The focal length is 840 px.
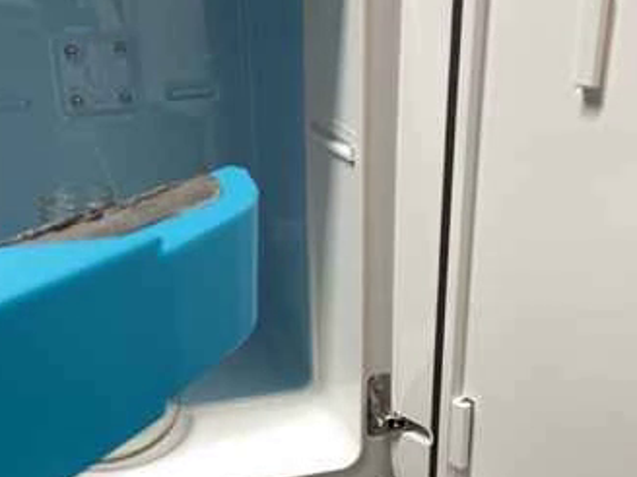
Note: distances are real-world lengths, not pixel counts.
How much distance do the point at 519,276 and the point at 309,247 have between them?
0.154 meters

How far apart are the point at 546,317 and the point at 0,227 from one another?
36.3 centimetres

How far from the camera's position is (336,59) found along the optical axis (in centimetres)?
39.1

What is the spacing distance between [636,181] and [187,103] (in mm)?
328

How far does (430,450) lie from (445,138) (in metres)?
0.147

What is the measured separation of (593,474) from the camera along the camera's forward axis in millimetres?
333

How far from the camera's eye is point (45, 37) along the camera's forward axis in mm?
518

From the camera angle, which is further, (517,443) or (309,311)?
(309,311)

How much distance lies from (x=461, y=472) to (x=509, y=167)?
145 mm

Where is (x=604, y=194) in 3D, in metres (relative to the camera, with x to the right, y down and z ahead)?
(0.100, -0.015, 0.305)

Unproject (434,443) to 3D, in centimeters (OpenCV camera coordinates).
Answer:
(5.4, 9.6, 39.1)

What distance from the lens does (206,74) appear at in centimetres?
55.0

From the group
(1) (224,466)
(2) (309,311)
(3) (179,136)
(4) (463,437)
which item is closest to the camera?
(4) (463,437)

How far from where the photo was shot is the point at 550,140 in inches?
12.50

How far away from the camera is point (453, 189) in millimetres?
352

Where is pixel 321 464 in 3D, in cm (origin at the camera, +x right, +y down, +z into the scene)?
(0.2, 11.7, 42.9)

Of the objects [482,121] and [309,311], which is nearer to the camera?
[482,121]

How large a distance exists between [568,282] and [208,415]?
235mm

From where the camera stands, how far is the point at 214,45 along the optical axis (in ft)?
1.792

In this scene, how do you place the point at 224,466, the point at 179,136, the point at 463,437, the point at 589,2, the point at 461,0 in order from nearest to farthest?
the point at 589,2 → the point at 461,0 → the point at 463,437 → the point at 224,466 → the point at 179,136

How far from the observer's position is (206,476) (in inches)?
16.67

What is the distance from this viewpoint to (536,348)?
341mm

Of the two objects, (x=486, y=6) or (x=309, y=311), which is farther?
(x=309, y=311)
